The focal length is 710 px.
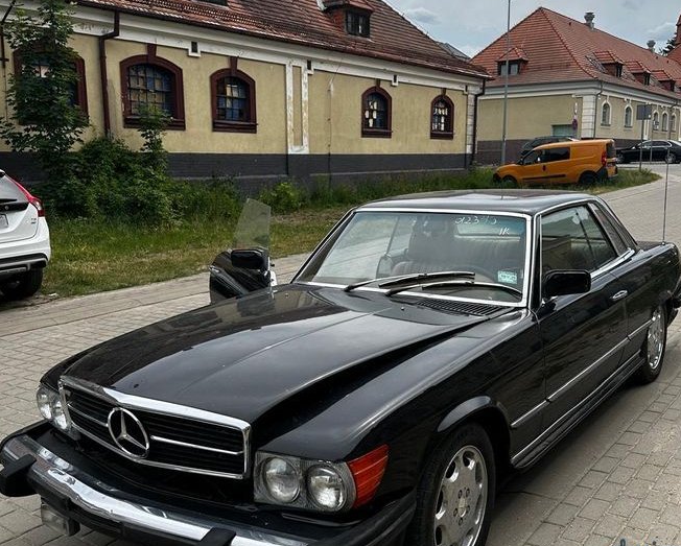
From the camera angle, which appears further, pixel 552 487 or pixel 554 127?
pixel 554 127

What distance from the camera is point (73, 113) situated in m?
13.6

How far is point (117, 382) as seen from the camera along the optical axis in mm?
2817

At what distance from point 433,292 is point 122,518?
6.29 ft

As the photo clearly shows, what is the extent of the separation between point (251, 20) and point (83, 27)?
5.26 m

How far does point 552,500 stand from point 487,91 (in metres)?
45.8

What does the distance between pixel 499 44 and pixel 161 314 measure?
45654 millimetres

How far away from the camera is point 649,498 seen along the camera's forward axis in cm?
365

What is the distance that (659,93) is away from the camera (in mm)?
52600

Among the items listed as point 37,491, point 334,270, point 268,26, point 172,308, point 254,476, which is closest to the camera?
point 254,476

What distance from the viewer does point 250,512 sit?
7.84ft

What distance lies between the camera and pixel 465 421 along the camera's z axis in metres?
2.85

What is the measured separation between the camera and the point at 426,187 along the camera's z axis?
77.9 feet

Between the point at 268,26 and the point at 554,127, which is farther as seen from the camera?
the point at 554,127

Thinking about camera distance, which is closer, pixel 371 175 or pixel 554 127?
pixel 371 175

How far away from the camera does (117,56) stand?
1628 cm

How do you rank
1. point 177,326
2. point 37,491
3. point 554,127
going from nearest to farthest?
1. point 37,491
2. point 177,326
3. point 554,127

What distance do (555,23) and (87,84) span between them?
39440mm

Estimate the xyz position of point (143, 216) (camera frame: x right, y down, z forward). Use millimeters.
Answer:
(-3962, -1137, 14321)

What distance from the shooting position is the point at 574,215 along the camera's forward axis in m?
4.60

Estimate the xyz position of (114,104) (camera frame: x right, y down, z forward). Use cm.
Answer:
(-520, -387, 1633)

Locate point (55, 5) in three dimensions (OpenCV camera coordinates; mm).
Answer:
(-5399, -5075, 13472)

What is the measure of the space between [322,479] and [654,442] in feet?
9.43
